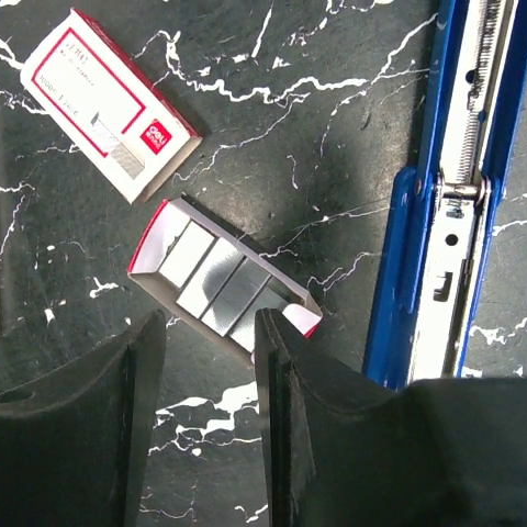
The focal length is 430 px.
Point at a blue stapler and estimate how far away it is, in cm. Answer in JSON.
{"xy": [446, 198], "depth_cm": 13.5}
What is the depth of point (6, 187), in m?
0.203
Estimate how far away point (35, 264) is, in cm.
20.8
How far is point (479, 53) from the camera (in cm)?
12.8
